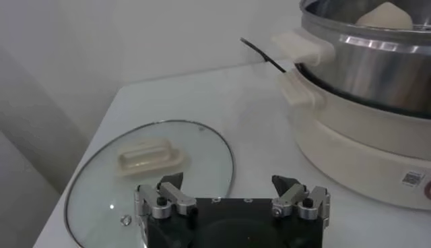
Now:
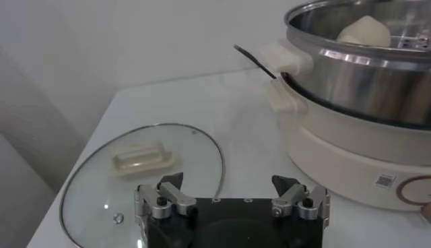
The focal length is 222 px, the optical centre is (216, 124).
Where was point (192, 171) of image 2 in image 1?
[201, 170]
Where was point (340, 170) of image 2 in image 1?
[360, 167]
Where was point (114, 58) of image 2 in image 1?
[117, 54]
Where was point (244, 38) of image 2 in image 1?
[250, 32]
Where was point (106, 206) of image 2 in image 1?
[111, 206]
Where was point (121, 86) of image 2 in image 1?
[125, 83]
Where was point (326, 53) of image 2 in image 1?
[347, 40]
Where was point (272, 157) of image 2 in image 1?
[284, 154]
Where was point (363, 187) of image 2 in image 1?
[386, 185]
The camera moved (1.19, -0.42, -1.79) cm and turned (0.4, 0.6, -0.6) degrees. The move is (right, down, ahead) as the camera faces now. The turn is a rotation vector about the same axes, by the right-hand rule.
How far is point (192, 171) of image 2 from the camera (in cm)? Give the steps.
In image 1: (201, 170)
Lens distortion: small
Corrected for the turn = (201, 170) rotated by (-0.4, -0.6, 0.6) degrees = (198, 171)
Parallax in x = 198 − 192 = 6 px, too small to triangulate
Depth by eye ≈ 40.4 cm
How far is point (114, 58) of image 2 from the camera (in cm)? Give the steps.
In image 1: (117, 54)
Lens distortion: small
Corrected for the turn = (117, 54) rotated by (-0.4, -0.6, 0.6) degrees = (115, 54)
Parallax in y = 54 − 58 = -4 px, too small to triangulate
Depth by eye ≈ 64.1 cm
